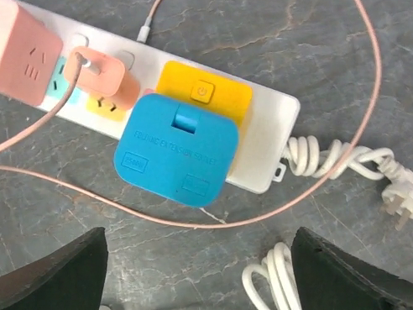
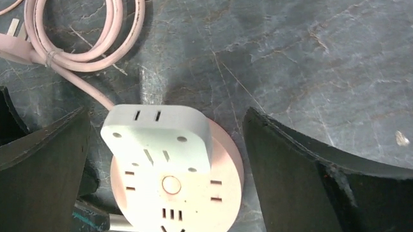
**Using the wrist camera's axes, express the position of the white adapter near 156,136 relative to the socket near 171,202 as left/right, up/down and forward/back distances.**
Left: 0.9 centimetres / up: 5.7 centimetres / back: 4.1 centimetres.

